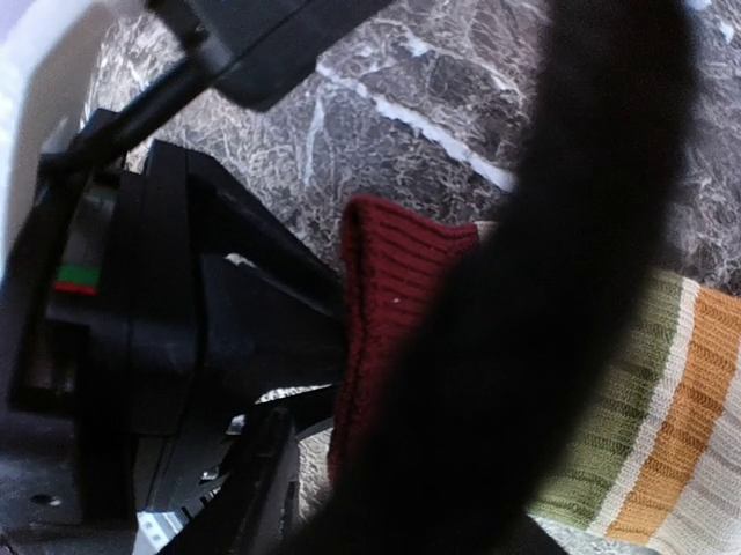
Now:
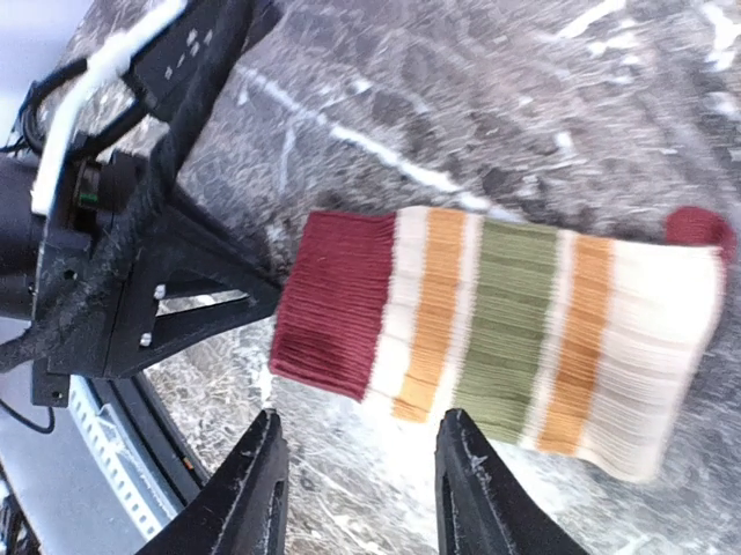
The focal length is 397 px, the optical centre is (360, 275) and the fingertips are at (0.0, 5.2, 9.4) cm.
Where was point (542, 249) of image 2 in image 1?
[664, 305]
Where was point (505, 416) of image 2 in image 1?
[577, 499]
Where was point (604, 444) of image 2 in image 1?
[680, 540]
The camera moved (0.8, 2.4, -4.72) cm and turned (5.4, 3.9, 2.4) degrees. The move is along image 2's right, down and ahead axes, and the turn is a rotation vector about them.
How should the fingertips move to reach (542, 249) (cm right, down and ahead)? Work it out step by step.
In image 1: (664, 305)
Lens distortion: too large to triangulate
Depth by eye ≈ 14.5 cm
Right of the camera ≈ 7.2 cm
Down from the camera ≈ -1.0 cm
Offset = (right, down, depth) - fingertips = (7.2, -1.0, 14.5) - (0.0, 5.2, 9.4) = (7.2, -6.2, 5.1) cm
Would closing now pinch that exact spot? no
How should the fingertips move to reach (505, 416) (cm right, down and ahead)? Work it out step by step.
In image 1: (577, 499)
Lens distortion: too large to triangulate
Depth by eye ≈ 14.3 cm
Right of the camera ≈ 5.7 cm
Down from the camera ≈ 5.6 cm
Offset = (right, down, depth) - fingertips = (5.7, 5.6, 14.3) - (0.0, 5.2, 9.4) = (5.7, 0.4, 4.9) cm
Would closing now pinch that exact spot? no
